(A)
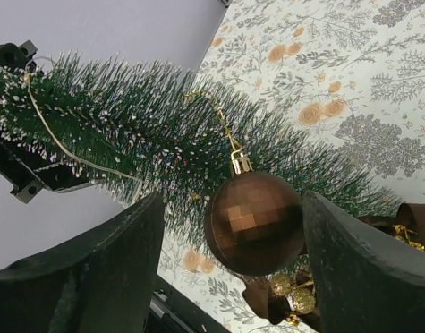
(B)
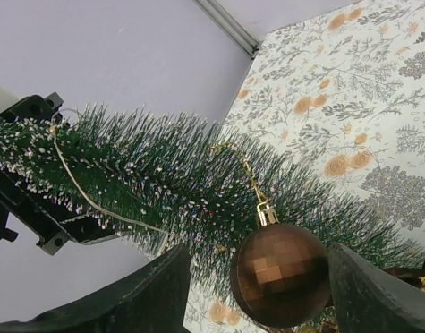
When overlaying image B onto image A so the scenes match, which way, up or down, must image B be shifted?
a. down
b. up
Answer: b
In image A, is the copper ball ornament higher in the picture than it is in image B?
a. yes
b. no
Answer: a
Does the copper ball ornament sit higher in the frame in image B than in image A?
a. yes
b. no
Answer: b
